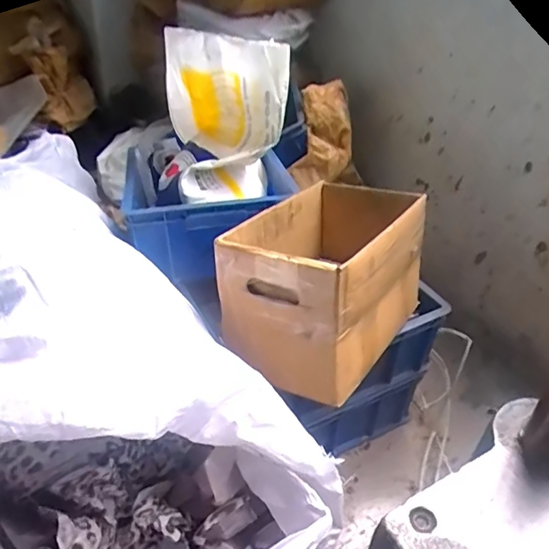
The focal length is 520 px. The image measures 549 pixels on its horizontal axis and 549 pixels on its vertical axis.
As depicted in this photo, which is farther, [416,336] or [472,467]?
[416,336]

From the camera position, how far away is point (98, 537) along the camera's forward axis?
0.53 meters

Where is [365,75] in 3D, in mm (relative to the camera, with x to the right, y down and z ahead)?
(232, -505, 1326)

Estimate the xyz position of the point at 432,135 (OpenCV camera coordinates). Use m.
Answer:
(0.373, -0.327, 1.230)

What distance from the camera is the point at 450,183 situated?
1.23m

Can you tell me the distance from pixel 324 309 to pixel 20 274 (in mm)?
340

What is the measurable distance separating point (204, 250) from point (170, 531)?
17.61 inches

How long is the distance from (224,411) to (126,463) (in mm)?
142

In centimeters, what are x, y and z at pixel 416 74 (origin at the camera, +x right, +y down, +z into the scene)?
(33.1, -46.4, 121.5)

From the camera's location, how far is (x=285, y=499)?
1.962ft

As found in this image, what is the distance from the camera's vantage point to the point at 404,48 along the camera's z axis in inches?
48.56

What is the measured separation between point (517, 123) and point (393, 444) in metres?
0.68

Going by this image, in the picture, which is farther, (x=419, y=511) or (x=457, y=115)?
(x=457, y=115)

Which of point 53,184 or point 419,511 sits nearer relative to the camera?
point 419,511

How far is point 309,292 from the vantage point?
618 millimetres

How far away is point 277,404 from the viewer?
0.59 metres

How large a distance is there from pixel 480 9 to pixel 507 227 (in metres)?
0.44

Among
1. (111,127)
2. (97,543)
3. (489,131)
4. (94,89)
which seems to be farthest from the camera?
(94,89)

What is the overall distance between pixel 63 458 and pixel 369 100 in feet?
3.68

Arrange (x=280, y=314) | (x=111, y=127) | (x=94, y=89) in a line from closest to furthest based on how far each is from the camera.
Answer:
1. (x=280, y=314)
2. (x=111, y=127)
3. (x=94, y=89)

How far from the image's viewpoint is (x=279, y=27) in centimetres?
127.6

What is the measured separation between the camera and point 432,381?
43.68 inches

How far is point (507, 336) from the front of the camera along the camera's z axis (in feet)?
3.95
